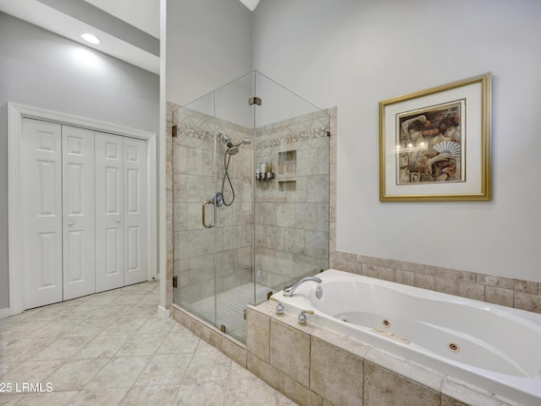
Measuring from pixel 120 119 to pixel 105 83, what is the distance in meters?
0.41

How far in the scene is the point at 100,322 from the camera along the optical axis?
2219 millimetres

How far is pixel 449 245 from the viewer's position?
5.36 ft

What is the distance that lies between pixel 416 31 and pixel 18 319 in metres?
4.18

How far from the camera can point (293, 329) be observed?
1.31 metres

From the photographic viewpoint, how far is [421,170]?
173 cm

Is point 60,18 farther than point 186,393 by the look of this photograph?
Yes

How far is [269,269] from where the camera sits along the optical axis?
7.10 feet

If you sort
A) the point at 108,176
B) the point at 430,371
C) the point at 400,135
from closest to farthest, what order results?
the point at 430,371 < the point at 400,135 < the point at 108,176

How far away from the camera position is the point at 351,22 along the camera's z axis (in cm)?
210

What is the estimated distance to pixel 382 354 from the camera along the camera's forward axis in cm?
104

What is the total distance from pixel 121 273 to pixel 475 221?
372 centimetres

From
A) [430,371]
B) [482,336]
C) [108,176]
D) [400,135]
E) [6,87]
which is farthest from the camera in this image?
[108,176]

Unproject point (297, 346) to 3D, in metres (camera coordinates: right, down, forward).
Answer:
(0.15, 0.79, 1.28)

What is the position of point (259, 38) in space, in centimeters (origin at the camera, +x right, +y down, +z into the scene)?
(-13, -207, 297)

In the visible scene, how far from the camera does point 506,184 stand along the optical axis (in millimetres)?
1416

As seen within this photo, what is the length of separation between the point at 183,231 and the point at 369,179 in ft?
5.94

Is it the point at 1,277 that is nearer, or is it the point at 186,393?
the point at 186,393

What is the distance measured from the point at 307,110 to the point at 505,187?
1695 mm

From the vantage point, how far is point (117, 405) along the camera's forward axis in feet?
4.34

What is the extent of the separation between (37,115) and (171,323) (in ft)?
7.92

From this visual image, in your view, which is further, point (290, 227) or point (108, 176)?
point (108, 176)

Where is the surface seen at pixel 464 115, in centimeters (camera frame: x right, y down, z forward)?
(133, -60, 154)
